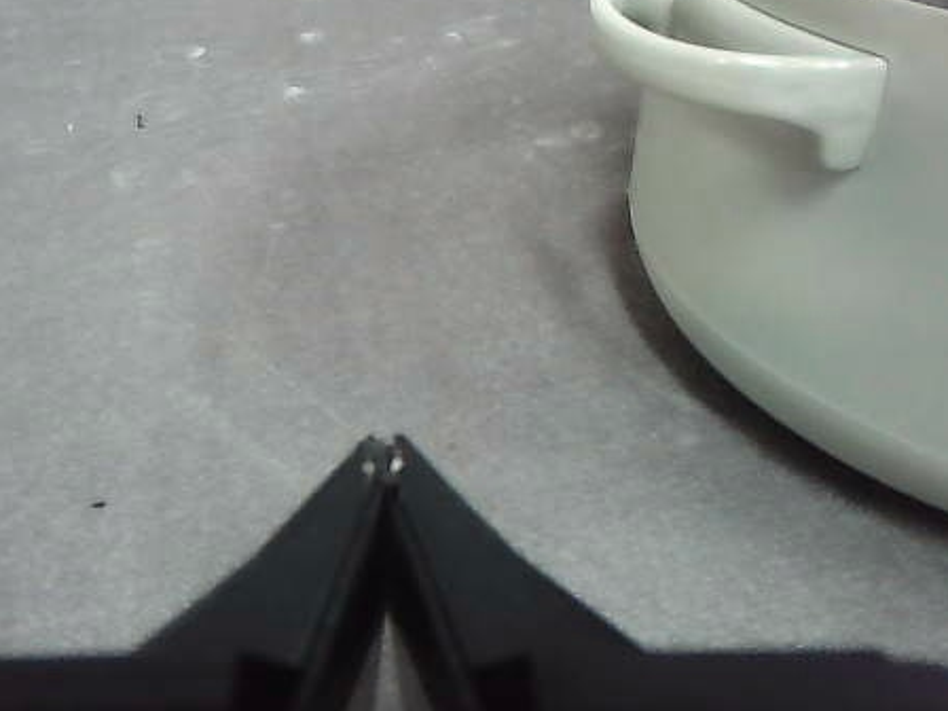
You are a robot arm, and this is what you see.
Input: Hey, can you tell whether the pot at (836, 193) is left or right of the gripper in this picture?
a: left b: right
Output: b
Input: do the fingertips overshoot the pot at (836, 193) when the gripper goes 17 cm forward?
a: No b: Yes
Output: b
